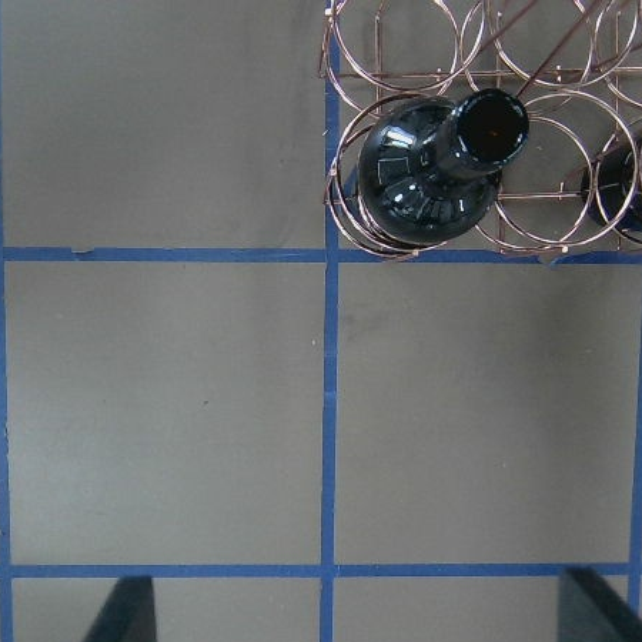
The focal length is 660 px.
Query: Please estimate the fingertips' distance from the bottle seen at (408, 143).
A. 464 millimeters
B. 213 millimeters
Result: B.
